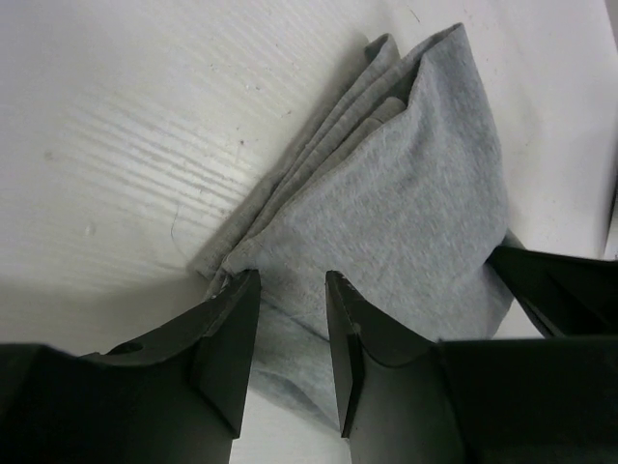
Straight-line range from the fingertips to the gray fabric @ column 391, row 197: 7.4 cm.
